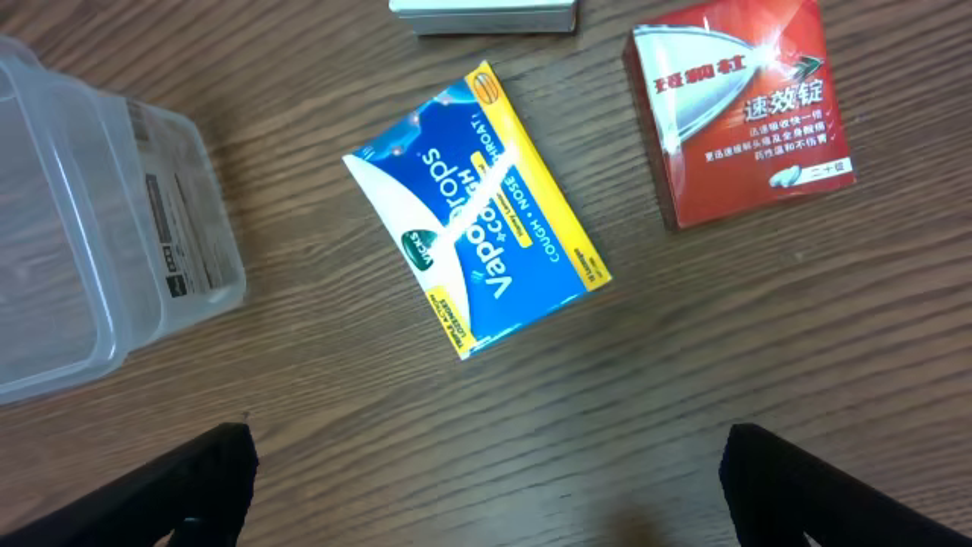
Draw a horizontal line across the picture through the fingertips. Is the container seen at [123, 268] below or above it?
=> In the picture, the container seen at [123, 268] is above the fingertips.
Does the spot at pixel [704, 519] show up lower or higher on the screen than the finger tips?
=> The spot at pixel [704, 519] is lower in the frame.
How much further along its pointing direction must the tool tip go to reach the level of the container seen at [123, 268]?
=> The container seen at [123, 268]: 10 cm.
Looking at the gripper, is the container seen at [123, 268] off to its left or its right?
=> Going by the photo, left.
